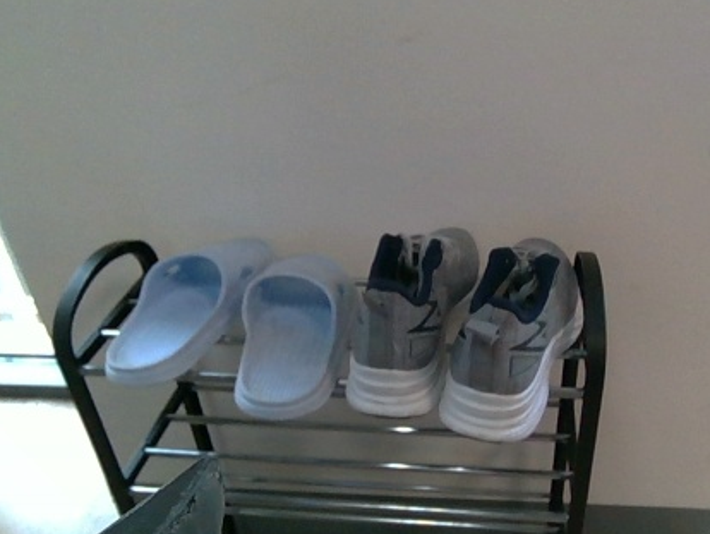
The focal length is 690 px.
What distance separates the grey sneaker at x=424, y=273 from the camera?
Approx. 51.2 cm
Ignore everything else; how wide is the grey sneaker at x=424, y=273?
Approx. 6.8 cm
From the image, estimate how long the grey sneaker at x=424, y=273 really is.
Approx. 14.8 cm
